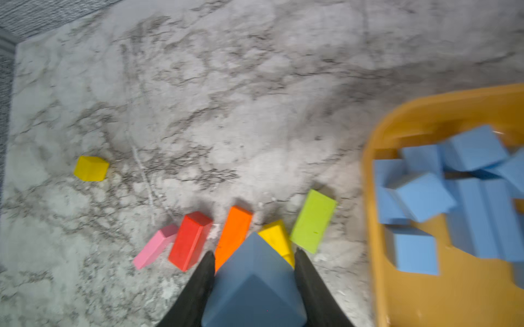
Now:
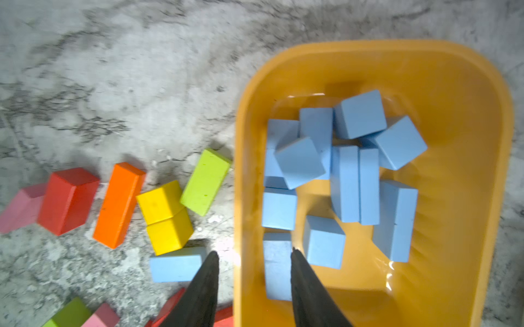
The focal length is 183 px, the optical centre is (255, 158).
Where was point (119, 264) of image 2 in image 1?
hidden
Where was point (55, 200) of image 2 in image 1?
[185, 239]
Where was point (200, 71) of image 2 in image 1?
[299, 126]
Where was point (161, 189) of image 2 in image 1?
[278, 226]
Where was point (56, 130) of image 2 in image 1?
[181, 181]
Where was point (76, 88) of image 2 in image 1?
[198, 148]
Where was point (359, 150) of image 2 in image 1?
[482, 181]
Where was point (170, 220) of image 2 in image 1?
[287, 256]
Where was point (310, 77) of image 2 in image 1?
[413, 121]
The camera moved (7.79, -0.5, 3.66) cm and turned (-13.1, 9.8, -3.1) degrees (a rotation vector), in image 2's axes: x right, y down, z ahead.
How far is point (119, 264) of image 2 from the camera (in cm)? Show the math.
Same point in image 1: hidden, so can't triangulate
Estimated depth ≈ 22.6 cm
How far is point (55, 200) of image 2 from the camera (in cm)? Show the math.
Same point in image 1: (185, 239)
Lens distortion: small, but non-square pixels can throw off triangulation
Estimated depth ≈ 19.1 cm
